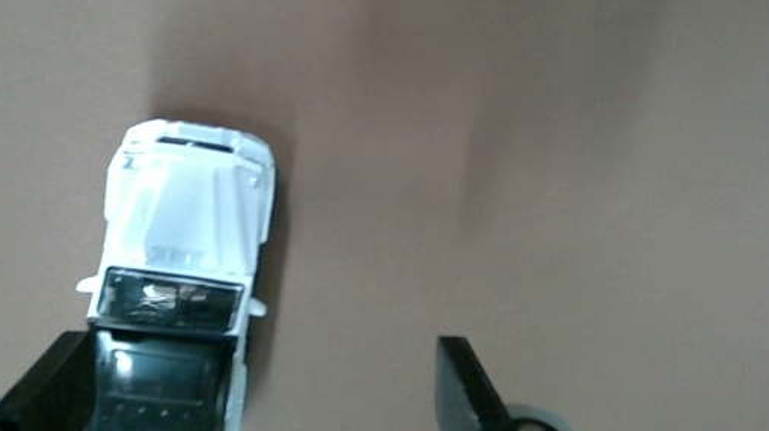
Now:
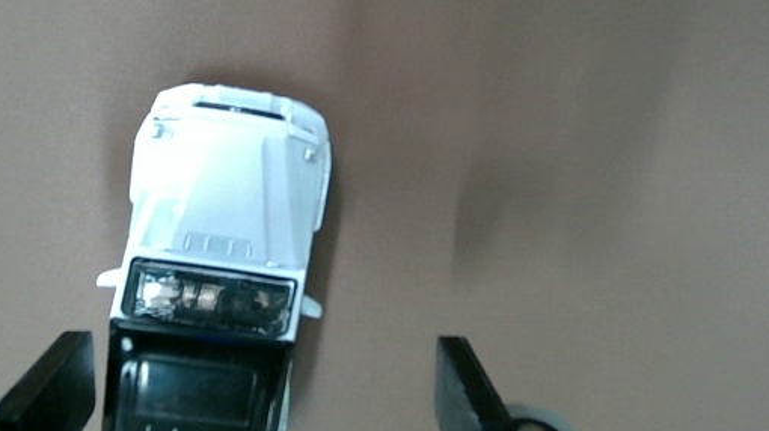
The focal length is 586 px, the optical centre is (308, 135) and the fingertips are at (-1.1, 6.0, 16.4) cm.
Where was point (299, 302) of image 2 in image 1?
[245, 303]
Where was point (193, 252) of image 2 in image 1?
[158, 262]
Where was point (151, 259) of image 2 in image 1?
[123, 268]
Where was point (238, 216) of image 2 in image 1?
[195, 232]
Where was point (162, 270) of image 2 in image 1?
[131, 277]
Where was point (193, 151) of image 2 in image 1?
[156, 179]
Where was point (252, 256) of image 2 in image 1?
[207, 266]
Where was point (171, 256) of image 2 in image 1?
[139, 266]
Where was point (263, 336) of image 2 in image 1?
[213, 331]
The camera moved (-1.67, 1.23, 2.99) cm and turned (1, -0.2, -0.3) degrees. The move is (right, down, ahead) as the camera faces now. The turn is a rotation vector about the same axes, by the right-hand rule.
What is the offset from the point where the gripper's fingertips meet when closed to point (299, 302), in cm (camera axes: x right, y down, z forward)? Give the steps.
In image 1: (245, 303)
Lens distortion: small
With the camera's turn undone = (245, 303) rotated by (-1, 0.2, 0.3) degrees = (246, 314)
Disparity in x = 246 - 299 = -53 px
Pixels from centre = 246 - 308 = -62 px
Depth = (focal length · move right - pixels from centre · move ahead) / disparity = (586 · (-1.67) - (-62) · 2.99) / (-53) = (-978.62 - (-185.38)) / (-53) = -793.24 / (-53) = 15.0 cm
Right of the camera = (x - centre x) · depth / focal length = (299 - 308) · 15.0 / 586 = -0.2 cm
Down from the camera = (y - centre y) · depth / focal length = (302 - 135) · 15.0 / 586 = 4.3 cm
Offset = (right, down, depth) - fingertips = (-0.2, 4.3, 15.0) - (-1.1, 6.0, 16.4) = (0.9, -1.7, -1.4) cm
Between the fingers? no
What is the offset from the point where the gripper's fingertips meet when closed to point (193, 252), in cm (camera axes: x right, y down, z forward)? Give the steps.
In image 1: (158, 262)
Lens distortion: small
With the camera's turn undone = (158, 262) rotated by (-1, 0.2, 0.3) degrees = (159, 272)
Disparity in x = 159 - 193 = -34 px
Pixels from centre = 159 - 308 = -149 px
Depth = (focal length · move right - pixels from centre · move ahead) / disparity = (586 · (-1.67) - (-149) · 2.99) / (-34) = (-978.62 - (-445.51)) / (-34) = -533.11 / (-34) = 15.7 cm
Right of the camera = (x - centre x) · depth / focal length = (193 - 308) · 15.7 / 586 = -3.1 cm
Down from the camera = (y - centre y) · depth / focal length = (252 - 135) · 15.7 / 586 = 3.1 cm
Offset = (right, down, depth) - fingertips = (-3.1, 3.1, 15.7) - (-1.1, 6.0, 16.4) = (-2.0, -2.9, -0.7) cm
Between the fingers? no
